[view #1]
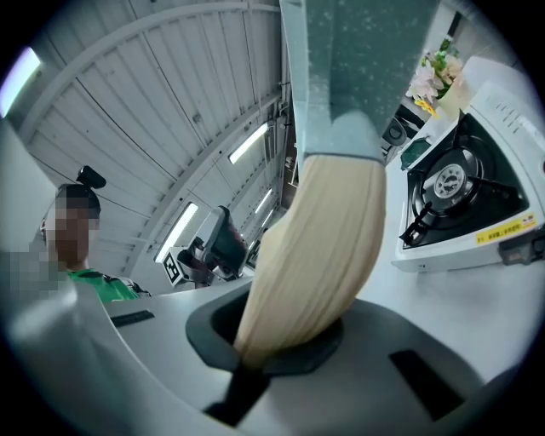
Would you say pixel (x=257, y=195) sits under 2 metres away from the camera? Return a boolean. false
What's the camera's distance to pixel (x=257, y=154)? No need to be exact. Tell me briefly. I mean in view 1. Pixel (x=257, y=154) has a depth from the camera of 3.6 metres.
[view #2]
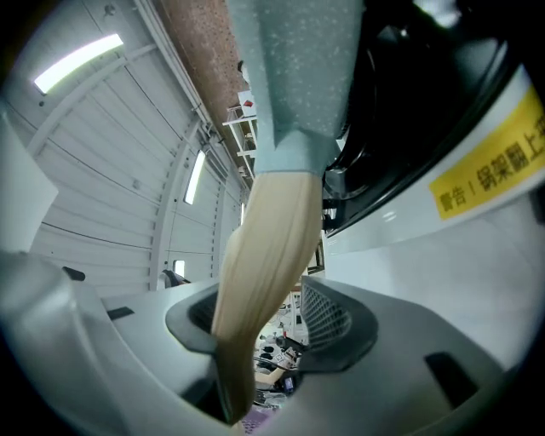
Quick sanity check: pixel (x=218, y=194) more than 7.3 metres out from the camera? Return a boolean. false
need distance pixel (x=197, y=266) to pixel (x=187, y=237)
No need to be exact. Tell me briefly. The distance of pixel (x=197, y=266) from pixel (x=187, y=237) is about 0.8 metres.
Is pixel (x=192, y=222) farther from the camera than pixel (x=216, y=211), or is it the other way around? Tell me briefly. Of pixel (x=192, y=222) and pixel (x=216, y=211), the camera is farther from pixel (x=216, y=211).
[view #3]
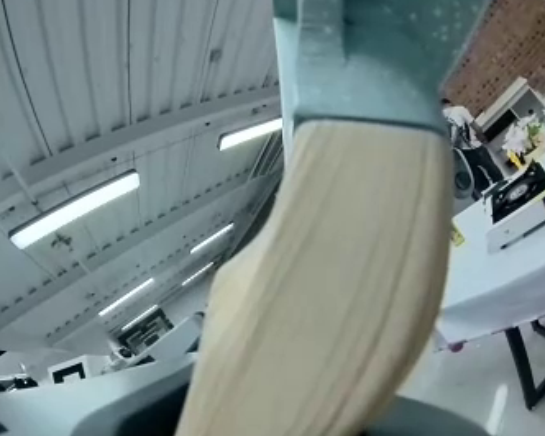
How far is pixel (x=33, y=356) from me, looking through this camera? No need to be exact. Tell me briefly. The distance from the camera to pixel (x=33, y=356) is 2.7 metres.
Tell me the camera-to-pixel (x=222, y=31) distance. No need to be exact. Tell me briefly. Pixel (x=222, y=31) is at a depth of 1.9 metres.
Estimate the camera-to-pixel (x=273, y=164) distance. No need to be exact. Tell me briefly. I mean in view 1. Measured from the camera, pixel (x=273, y=164) is 4.2 metres away.
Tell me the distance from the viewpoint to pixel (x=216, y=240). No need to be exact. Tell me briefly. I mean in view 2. The camera sees pixel (x=216, y=240) at a depth of 3.7 metres.
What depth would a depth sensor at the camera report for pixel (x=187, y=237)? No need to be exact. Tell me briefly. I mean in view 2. The depth of pixel (x=187, y=237) is 2.5 metres.
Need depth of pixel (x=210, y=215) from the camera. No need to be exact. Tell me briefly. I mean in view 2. Pixel (x=210, y=215) sits 3.5 metres from the camera.
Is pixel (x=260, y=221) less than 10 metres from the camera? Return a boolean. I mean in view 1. true
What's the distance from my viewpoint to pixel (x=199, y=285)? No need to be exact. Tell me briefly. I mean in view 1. Along the camera's viewing axis, pixel (x=199, y=285) is 0.2 metres out.
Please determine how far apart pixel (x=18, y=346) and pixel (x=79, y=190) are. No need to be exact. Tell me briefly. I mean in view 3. The distance of pixel (x=18, y=346) from pixel (x=79, y=190) is about 3.4 metres.
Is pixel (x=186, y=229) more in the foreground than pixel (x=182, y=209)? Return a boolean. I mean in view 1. false
